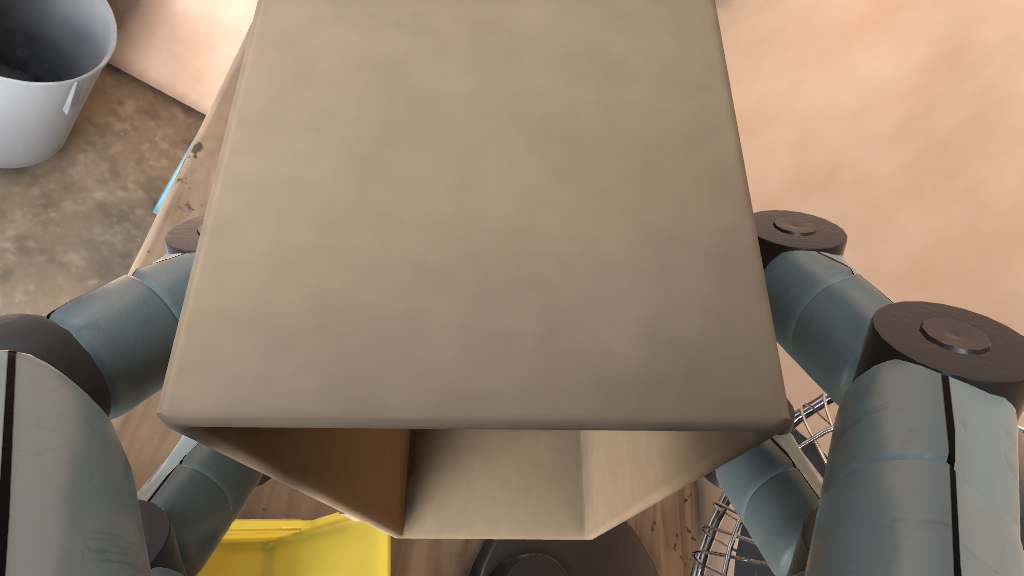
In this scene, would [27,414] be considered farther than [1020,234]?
No

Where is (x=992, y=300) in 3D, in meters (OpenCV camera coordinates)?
(0.377, 0.010, 0.503)

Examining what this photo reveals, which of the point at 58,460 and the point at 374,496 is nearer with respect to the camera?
the point at 58,460

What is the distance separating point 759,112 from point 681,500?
0.48m

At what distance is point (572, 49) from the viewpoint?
80 millimetres

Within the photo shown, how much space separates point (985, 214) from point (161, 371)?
0.63 meters

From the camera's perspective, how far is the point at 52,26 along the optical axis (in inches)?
39.40

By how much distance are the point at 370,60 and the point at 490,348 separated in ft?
0.13

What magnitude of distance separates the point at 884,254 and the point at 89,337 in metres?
0.65

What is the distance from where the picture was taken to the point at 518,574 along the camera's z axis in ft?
1.37

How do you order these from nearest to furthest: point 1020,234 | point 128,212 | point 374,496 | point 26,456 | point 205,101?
point 26,456, point 374,496, point 1020,234, point 128,212, point 205,101

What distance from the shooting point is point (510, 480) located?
0.657 ft

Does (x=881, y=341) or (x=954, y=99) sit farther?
(x=954, y=99)

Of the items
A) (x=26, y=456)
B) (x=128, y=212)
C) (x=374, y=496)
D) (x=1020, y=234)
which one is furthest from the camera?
(x=128, y=212)

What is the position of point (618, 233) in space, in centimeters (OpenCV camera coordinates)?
(1.1, -0.6, 6.9)

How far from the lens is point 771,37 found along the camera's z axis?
32.67 inches

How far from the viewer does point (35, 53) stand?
1.05 meters

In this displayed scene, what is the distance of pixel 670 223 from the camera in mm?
70

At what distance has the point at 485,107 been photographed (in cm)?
7.6

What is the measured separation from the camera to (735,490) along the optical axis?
0.11m

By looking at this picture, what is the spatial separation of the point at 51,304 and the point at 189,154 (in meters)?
0.77

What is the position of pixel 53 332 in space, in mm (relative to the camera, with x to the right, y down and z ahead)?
(-54, 5, 76)

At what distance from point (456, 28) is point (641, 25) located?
0.02 metres
